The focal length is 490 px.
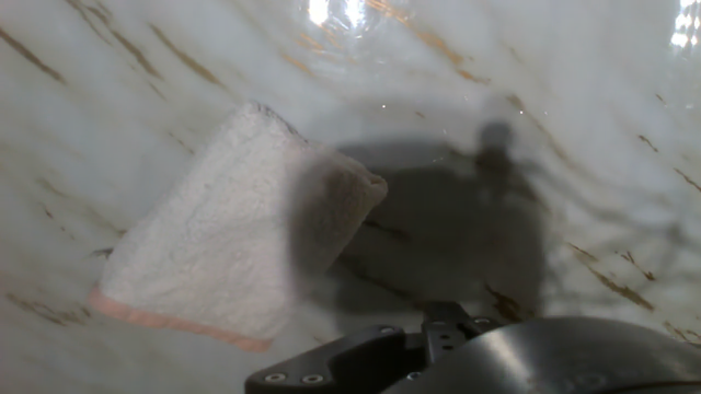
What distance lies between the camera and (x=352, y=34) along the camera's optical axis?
15.21 inches

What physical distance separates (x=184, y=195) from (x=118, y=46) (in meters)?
0.141

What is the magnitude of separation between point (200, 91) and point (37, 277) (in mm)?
223

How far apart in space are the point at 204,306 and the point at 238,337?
0.049m

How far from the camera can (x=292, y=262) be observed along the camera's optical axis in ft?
1.274

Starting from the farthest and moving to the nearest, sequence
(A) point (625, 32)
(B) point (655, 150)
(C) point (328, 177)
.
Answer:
(B) point (655, 150) > (A) point (625, 32) > (C) point (328, 177)

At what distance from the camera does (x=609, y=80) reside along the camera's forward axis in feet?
1.310

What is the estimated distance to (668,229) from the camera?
0.433 meters

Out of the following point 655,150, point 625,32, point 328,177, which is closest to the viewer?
point 328,177

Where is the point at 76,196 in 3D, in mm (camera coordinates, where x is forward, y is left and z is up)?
(417, 236, 2)

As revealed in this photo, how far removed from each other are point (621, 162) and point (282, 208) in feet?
0.934

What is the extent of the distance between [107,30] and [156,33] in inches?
1.44

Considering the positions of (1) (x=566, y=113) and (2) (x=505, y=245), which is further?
(2) (x=505, y=245)

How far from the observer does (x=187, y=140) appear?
0.406 metres

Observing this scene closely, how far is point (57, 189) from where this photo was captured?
1.362ft

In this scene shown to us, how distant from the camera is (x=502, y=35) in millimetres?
389

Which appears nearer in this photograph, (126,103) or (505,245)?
(126,103)

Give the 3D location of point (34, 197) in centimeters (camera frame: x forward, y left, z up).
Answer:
(41.7, 27.1, 0.1)

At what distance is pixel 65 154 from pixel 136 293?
14.0 cm

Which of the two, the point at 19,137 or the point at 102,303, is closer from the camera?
the point at 102,303

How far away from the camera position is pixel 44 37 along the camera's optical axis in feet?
1.257

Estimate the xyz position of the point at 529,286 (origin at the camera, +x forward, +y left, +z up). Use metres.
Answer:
(0.446, -0.154, -0.078)

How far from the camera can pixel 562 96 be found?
0.402m
